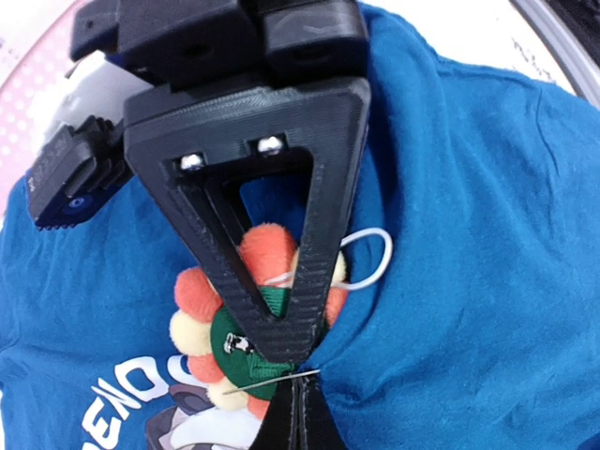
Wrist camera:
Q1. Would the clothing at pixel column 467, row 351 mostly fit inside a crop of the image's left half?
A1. no

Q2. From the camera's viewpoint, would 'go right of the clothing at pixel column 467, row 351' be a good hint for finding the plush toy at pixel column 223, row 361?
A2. no

